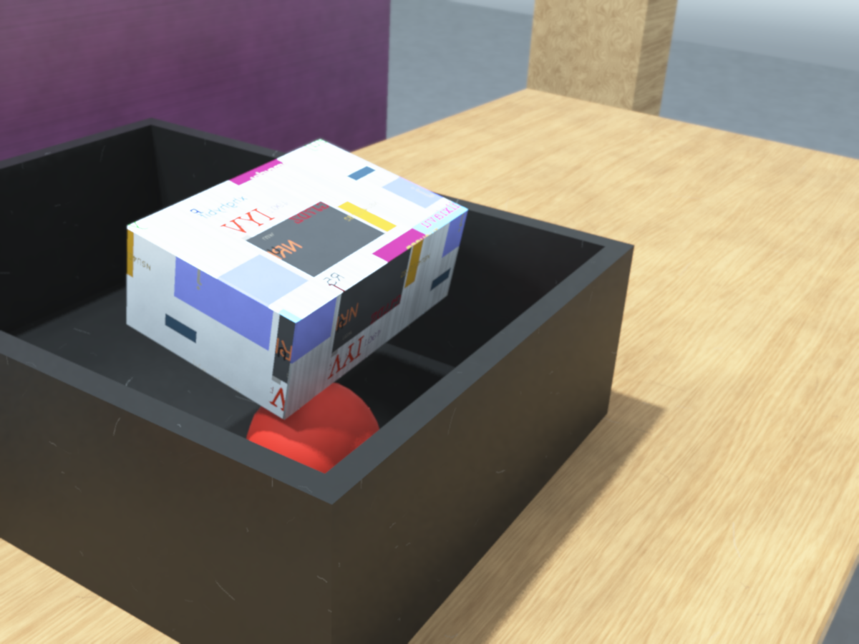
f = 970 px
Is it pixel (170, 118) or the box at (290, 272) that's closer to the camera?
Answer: The box at (290, 272)
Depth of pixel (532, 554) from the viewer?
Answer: 512 millimeters
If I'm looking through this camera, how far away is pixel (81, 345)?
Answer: 674 millimeters
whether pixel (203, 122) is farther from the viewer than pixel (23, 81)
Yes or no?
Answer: Yes
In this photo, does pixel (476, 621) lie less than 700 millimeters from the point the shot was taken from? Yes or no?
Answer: Yes
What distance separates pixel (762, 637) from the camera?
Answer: 468 millimeters
